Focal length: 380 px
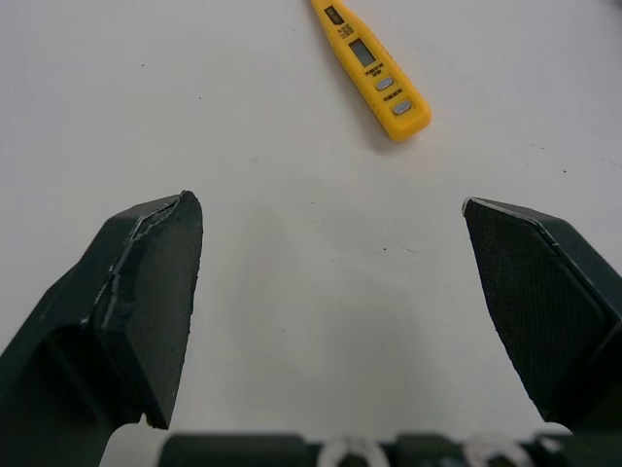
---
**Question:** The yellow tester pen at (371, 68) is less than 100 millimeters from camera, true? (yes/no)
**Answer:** no

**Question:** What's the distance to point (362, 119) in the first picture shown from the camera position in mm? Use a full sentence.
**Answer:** Along the camera's viewing axis, point (362, 119) in the first picture shown is 167 millimeters out.

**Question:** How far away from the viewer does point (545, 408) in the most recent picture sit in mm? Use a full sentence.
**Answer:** Along the camera's viewing axis, point (545, 408) in the most recent picture is 68 millimeters out.

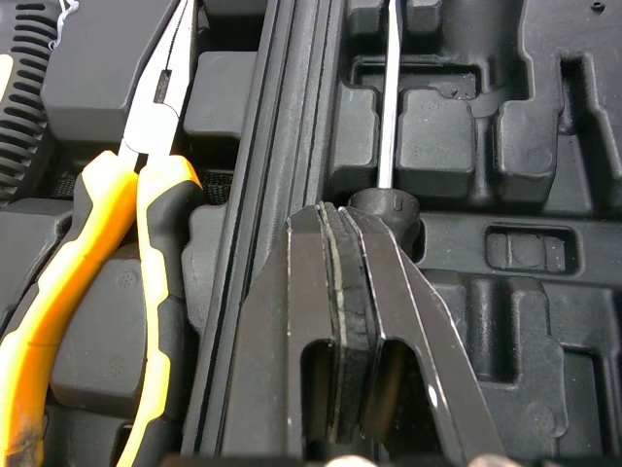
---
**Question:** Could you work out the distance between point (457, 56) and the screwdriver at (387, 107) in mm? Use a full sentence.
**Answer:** Going straight from point (457, 56) to the screwdriver at (387, 107) covers 40 millimeters.

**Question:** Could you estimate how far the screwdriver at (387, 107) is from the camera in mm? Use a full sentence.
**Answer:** From the viewpoint of this photo, the screwdriver at (387, 107) is 119 millimeters away.

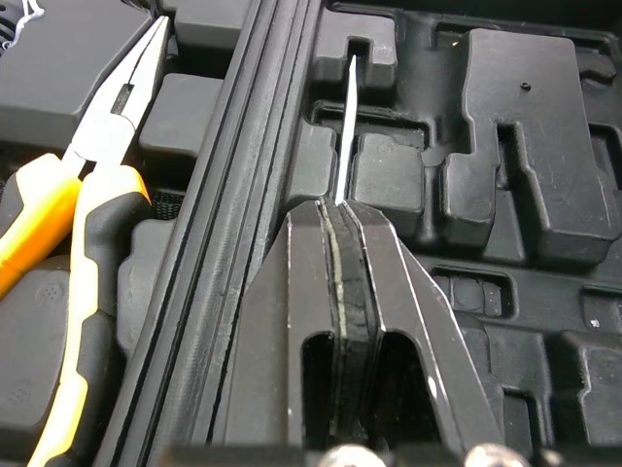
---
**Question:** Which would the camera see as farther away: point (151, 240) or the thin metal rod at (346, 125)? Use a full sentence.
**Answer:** Of point (151, 240) and the thin metal rod at (346, 125), the camera is farther from the thin metal rod at (346, 125).

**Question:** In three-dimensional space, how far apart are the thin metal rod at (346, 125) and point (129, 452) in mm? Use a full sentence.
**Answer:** A string stretched from the thin metal rod at (346, 125) to point (129, 452) would measure 114 millimeters.

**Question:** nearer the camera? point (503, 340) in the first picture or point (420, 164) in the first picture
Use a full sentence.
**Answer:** Weighing point (503, 340) in the first picture against point (420, 164) in the first picture for camera distance, the nearer is point (503, 340) in the first picture.

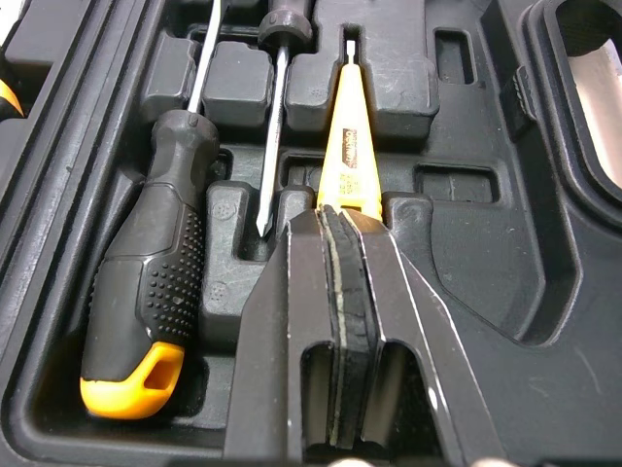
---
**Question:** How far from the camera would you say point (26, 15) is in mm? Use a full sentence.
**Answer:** The distance from the camera to point (26, 15) comes out to 134 millimeters.

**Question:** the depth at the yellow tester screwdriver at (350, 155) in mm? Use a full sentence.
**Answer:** The yellow tester screwdriver at (350, 155) sits 108 millimeters from the camera.

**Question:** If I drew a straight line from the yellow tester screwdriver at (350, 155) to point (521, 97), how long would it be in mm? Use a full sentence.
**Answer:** The direct distance between the yellow tester screwdriver at (350, 155) and point (521, 97) works out to 73 millimeters.

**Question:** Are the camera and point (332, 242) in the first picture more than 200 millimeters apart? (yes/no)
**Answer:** no

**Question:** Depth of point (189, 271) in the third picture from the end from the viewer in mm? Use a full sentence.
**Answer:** Relative to the camera, point (189, 271) in the third picture from the end sits at a depth of 108 millimeters.

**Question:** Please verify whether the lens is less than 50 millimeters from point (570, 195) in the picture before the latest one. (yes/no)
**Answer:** no

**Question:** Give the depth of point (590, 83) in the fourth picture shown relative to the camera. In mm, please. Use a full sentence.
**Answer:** Point (590, 83) in the fourth picture shown is at a depth of 144 millimeters.

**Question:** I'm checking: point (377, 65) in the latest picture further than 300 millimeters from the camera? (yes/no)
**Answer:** no

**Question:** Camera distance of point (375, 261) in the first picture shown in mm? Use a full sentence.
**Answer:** The distance from the camera to point (375, 261) in the first picture shown comes out to 134 millimeters.

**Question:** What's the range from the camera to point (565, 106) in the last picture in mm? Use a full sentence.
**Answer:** In camera coordinates, point (565, 106) in the last picture has a depth of 127 millimeters.

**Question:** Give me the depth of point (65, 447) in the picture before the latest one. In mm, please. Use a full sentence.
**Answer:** Looking through the camera, point (65, 447) in the picture before the latest one is about 83 millimeters away.

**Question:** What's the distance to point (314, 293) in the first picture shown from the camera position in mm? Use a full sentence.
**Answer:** Point (314, 293) in the first picture shown is at a depth of 130 millimeters.

